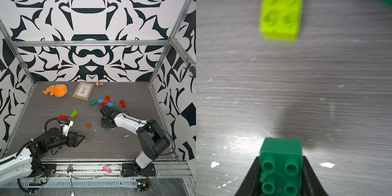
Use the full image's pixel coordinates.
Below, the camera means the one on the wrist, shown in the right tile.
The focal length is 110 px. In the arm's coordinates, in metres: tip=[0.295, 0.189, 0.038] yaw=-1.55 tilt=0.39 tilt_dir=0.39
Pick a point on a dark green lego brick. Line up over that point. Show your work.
Dark green lego brick: at (280, 147)
Going straight down, the gripper lands at: (282, 161)
Offset right in the image ≈ 0.001 m
Offset up in the image ≈ 0.020 m
Image right, in the arm's axes = (cos(yaw), sin(yaw)) = (cos(-1.55), sin(-1.55)) = (0.021, -1.000)
Image up, in the arm's axes = (-sin(yaw), cos(yaw)) = (1.000, 0.021)
Move = offset right × image right + offset up × image up = 0.001 × (0.021, -1.000) + 0.020 × (1.000, 0.021) = (0.020, -0.001) m
Target = tip + move = (0.295, 0.189) + (0.020, -0.001) = (0.315, 0.188) m
Length of the move = √(0.020² + (-0.001)²) = 0.02002 m
Lined up before moving (within 0.02 m)? 0.02002 ≥ 0.02, so no
